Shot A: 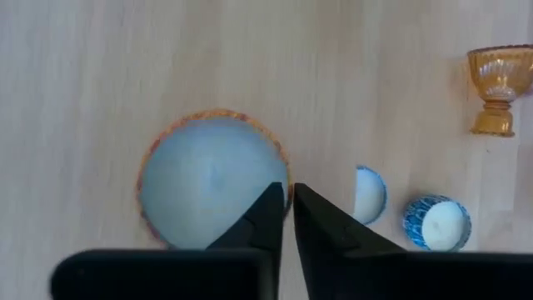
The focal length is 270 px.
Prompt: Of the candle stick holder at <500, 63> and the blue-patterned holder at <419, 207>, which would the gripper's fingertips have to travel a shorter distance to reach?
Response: blue-patterned holder

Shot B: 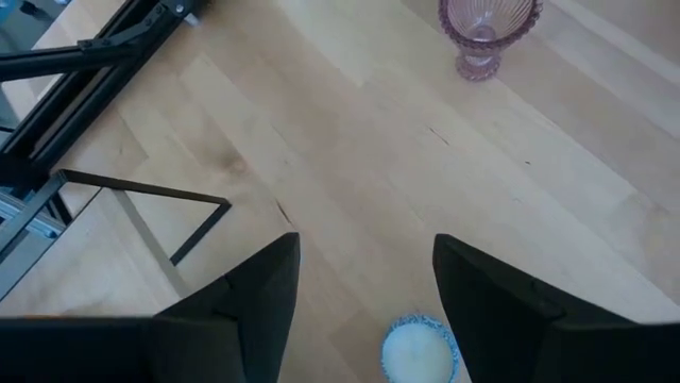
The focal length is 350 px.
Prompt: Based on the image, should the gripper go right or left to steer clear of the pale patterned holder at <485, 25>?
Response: left

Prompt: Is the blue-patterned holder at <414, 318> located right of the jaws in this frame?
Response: yep

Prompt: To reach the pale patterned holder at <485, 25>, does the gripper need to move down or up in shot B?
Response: up

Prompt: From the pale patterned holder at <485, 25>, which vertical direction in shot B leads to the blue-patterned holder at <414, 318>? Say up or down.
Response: down

